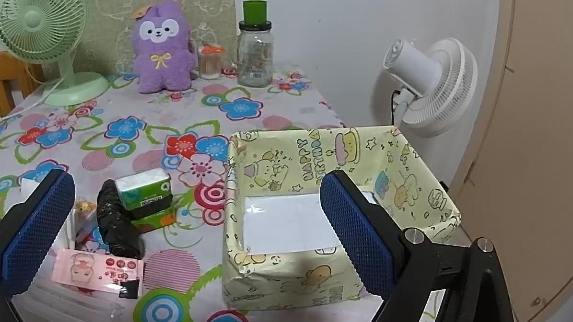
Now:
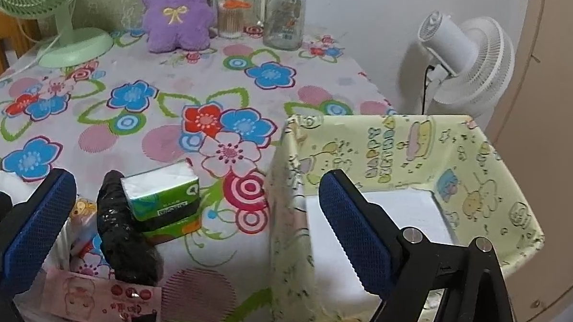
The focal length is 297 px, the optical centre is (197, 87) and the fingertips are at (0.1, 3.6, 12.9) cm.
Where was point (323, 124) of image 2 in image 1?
[259, 137]
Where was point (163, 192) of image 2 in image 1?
[144, 187]
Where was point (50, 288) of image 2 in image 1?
[59, 263]
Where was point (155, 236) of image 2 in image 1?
[140, 225]
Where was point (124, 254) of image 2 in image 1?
[117, 230]
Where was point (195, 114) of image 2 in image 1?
[175, 141]
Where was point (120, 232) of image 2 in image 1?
[113, 216]
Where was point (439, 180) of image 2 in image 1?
[376, 181]
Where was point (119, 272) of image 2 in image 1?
[113, 247]
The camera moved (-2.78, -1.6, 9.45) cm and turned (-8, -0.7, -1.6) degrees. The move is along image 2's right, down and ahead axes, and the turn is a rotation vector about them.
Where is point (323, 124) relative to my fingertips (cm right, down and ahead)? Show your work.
Match in image 1: (259, 137)
Lens distortion: too large to triangulate
Estimated depth: about 20.6 cm
Right of the camera: about 9.5 cm
Down from the camera: about 2.7 cm
From the fingertips = (right, down, depth) - fingertips = (9.5, 2.7, 20.6) - (0.1, 3.6, 12.9) = (9.4, -0.9, 7.7) cm
Between the fingers? no
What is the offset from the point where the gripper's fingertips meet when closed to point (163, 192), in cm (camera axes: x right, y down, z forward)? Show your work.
Match in image 1: (144, 187)
Lens distortion: small
Corrected for the turn = (144, 187) rotated by (8, 0.7, 1.6) degrees = (147, 141)
Parallax in y = 141 - 192 = -51 px
Pixels from centre = 141 - 87 = 54 px
Depth = (focal length * move down - pixels from centre * move ahead) / parallax = (297 * (-1.6) - 54 * 9.45) / (-51) = (-475.2 - 510.3) / (-51) = -985.5 / (-51) = 19.3 cm
Right of the camera: about -2.3 cm
Down from the camera: about 7.2 cm
From the fingertips = (right, down, depth) - fingertips = (-2.3, 7.2, 19.3) - (0.1, 3.6, 12.9) = (-2.4, 3.6, 6.4) cm
Between the fingers? no
